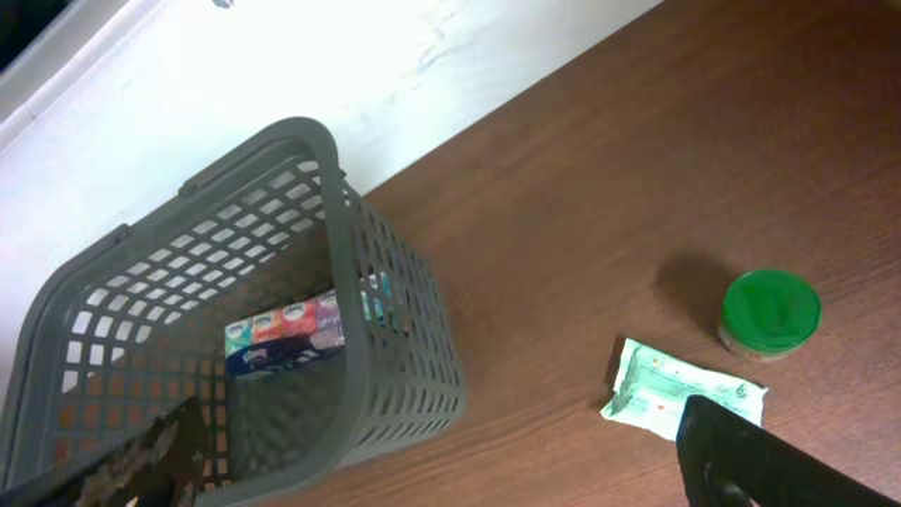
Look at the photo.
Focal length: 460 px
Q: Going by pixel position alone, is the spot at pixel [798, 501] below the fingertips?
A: yes
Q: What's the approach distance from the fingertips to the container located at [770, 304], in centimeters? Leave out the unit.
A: 24.6
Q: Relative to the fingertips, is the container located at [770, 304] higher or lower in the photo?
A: higher
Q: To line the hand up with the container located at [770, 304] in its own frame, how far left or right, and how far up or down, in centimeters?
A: right by 26.1, then down by 12.0
